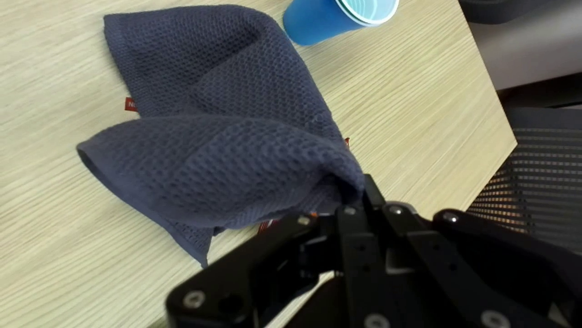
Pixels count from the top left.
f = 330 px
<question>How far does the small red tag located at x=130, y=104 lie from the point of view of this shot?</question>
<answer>335 mm</answer>
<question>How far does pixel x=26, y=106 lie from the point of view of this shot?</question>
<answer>294 mm</answer>
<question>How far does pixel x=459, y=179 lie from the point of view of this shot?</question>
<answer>585 mm</answer>
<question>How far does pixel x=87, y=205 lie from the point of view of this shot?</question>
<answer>313 mm</answer>
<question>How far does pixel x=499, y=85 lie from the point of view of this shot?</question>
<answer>1636 mm</answer>
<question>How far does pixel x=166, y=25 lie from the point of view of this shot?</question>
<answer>309 mm</answer>
